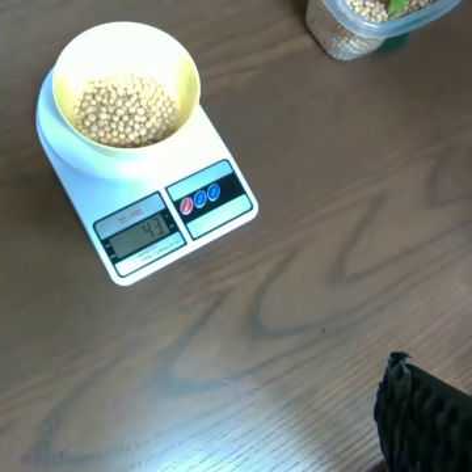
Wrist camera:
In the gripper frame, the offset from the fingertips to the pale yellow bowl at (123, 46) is 5.1 cm left, 5.8 cm up and 33.3 cm forward.
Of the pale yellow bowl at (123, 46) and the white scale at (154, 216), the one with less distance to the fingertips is the white scale.
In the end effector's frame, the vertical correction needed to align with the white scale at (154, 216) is 8.0 cm down.
